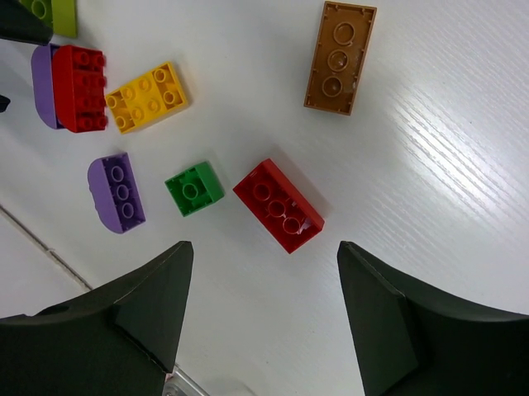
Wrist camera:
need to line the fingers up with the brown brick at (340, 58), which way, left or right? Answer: right
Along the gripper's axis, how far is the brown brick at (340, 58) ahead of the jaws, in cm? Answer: 12.2
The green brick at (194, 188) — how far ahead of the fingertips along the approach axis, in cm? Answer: 9.5
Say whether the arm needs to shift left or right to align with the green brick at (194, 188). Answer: left
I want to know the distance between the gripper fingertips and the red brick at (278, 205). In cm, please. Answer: 9.0
